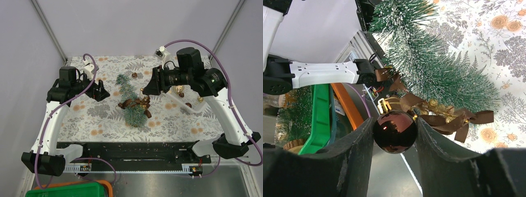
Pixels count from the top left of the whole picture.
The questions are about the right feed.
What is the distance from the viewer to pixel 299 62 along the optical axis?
460mm

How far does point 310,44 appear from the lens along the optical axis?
0.734 meters

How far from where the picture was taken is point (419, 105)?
225 mm

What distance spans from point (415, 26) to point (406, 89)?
0.277ft

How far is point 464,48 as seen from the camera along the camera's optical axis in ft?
1.656

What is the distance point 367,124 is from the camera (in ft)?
0.415

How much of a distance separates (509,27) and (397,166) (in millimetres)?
563

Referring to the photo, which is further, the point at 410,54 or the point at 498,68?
the point at 498,68

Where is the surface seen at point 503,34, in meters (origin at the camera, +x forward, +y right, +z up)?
(0.449, 0.303, 0.184)

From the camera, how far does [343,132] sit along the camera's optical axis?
573 millimetres

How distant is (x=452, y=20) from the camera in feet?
1.759

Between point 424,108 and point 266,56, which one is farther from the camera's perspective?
point 266,56

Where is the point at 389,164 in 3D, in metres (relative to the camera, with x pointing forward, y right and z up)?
(0.611, -0.024, -0.246)

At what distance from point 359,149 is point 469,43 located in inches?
20.87

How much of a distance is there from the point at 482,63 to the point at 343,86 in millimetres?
567

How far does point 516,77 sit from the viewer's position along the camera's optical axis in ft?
1.387

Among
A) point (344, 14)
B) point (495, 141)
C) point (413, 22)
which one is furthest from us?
point (344, 14)
